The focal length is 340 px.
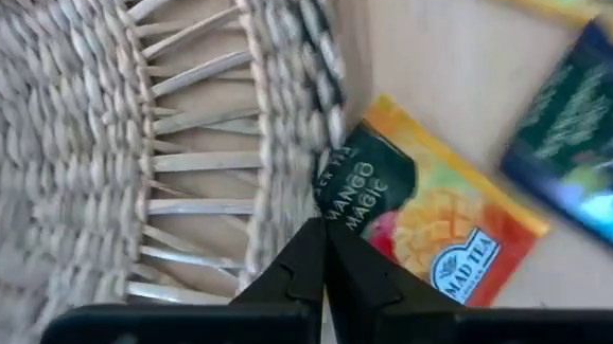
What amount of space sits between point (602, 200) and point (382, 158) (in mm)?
79

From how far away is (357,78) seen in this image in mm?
121

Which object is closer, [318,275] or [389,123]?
[318,275]

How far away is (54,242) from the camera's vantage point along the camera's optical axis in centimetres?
10.9

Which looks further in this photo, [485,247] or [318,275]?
[485,247]

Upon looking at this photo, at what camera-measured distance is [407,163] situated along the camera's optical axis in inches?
4.55

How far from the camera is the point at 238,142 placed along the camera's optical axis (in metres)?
0.115

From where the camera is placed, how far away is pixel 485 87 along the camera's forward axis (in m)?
0.123

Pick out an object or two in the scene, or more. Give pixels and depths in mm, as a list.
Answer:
- orange tea sachet (434,233): 114 mm

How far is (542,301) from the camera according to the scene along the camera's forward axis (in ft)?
0.388

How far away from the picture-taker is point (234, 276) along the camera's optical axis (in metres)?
0.111

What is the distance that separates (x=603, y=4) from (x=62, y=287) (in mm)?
211

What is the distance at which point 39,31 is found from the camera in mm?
113

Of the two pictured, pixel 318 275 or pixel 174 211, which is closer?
pixel 318 275

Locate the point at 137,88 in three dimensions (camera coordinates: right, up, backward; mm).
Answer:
(-57, 28, -114)

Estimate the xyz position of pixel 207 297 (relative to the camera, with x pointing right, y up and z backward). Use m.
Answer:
(-0.032, -0.041, -0.110)

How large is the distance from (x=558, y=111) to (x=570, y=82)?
0.038 feet

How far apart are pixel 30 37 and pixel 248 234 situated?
0.326ft
